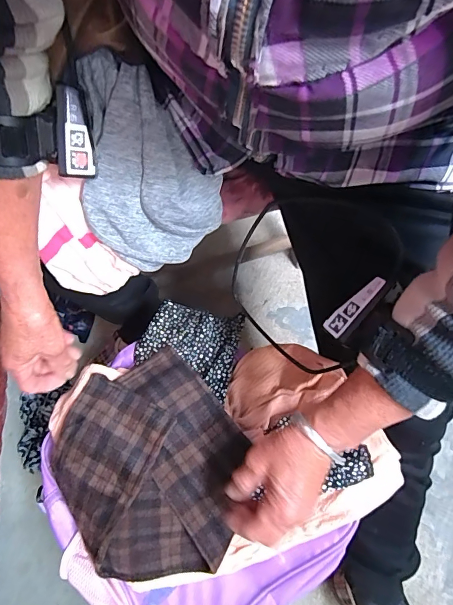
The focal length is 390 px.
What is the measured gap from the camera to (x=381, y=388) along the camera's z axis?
30.2 cm

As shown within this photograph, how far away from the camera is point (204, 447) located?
0.43 meters

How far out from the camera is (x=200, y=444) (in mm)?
427

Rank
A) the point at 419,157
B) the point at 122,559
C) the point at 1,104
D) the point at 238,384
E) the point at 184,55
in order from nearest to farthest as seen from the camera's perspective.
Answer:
the point at 184,55 → the point at 1,104 → the point at 419,157 → the point at 122,559 → the point at 238,384

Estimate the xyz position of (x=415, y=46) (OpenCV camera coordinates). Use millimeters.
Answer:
(83, -114, 194)

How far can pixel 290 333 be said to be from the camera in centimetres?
86.1

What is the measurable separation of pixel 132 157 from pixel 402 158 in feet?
0.76

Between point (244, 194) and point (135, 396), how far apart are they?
26.6 cm

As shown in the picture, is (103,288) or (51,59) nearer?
(51,59)

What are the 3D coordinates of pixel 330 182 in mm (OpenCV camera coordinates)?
(93, -107, 375)

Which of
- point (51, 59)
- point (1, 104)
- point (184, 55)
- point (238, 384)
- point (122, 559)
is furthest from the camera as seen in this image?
point (238, 384)

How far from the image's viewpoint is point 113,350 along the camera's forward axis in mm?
721

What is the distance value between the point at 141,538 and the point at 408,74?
1.493ft

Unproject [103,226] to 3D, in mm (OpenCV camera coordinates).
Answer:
(-121, -73, 376)

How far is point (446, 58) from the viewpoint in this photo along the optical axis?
0.20m

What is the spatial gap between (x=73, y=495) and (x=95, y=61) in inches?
16.85

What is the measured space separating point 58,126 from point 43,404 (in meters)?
0.59

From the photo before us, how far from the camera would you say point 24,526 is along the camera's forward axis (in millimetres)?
660

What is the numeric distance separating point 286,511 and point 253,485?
39 mm

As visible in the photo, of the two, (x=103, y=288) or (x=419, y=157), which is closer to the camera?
(x=419, y=157)

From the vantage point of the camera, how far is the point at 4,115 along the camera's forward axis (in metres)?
0.28

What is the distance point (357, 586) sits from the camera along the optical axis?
58.5cm

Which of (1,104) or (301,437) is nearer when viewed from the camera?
(1,104)
